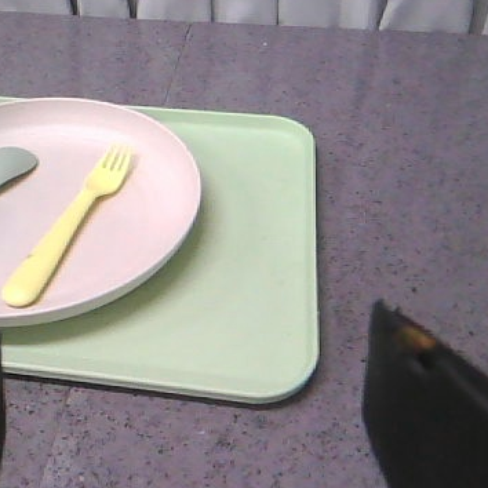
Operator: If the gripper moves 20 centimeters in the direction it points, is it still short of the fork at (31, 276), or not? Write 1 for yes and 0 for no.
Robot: 1
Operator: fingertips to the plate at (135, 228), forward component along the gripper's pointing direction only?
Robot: 32.0 centimeters
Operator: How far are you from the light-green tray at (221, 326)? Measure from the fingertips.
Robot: 27.8 centimeters
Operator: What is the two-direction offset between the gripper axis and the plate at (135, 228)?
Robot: 2.6 centimeters to the left; 11.6 centimeters down
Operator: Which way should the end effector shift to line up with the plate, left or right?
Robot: left
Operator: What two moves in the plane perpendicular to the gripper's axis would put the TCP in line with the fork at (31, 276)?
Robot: 8.8 centimeters to the left; 12.6 centimeters down
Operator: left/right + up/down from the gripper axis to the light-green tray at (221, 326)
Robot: 2.6 centimeters to the right; 14.1 centimeters down
